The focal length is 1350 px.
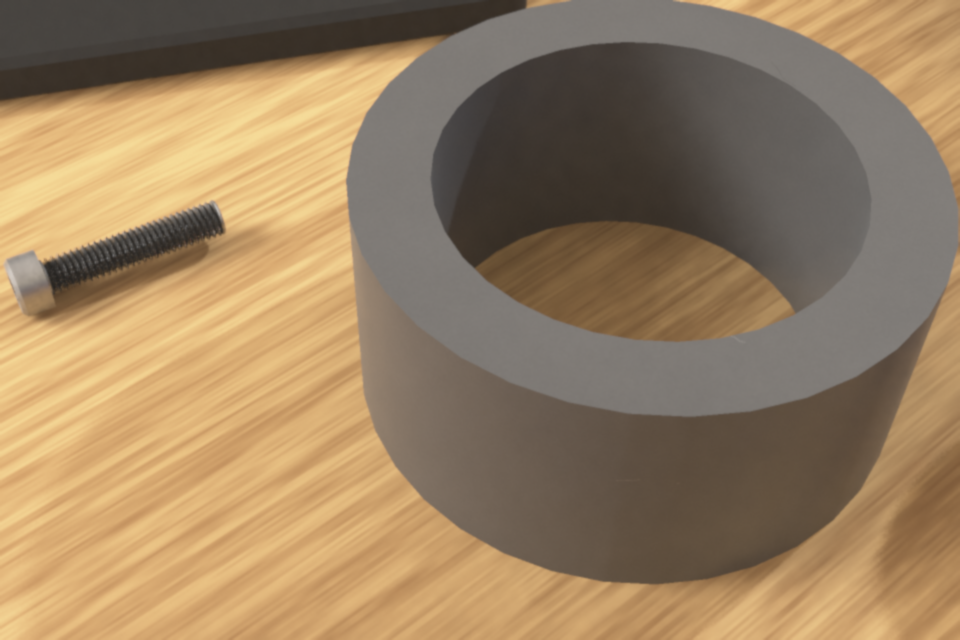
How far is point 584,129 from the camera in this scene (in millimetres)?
275

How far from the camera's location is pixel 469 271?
0.219m

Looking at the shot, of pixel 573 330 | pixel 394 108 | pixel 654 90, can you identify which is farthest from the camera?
pixel 654 90

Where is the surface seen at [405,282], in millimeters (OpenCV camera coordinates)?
(-12, -6, 217)

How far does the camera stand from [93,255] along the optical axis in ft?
0.904

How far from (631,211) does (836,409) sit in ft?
0.308

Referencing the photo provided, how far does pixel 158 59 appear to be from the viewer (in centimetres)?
32.1

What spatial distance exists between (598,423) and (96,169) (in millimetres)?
154

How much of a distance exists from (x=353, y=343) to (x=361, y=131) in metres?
0.049

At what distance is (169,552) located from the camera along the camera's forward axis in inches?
9.42

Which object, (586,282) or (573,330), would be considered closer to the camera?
(573,330)

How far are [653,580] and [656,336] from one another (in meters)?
0.058

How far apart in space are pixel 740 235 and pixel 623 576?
0.085m

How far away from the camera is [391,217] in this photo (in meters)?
0.227

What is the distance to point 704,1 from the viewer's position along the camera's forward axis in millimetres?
351

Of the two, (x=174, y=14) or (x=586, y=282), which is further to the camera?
(x=174, y=14)

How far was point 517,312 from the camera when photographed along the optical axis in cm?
21.3

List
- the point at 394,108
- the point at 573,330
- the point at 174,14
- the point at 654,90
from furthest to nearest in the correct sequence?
the point at 174,14 → the point at 654,90 → the point at 394,108 → the point at 573,330

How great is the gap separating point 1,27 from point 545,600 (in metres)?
0.192

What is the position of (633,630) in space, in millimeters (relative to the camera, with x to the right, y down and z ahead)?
(26, 53, 230)

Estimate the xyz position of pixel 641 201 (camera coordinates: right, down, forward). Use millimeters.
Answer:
(35, -25, 291)

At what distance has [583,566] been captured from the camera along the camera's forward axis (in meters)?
0.234
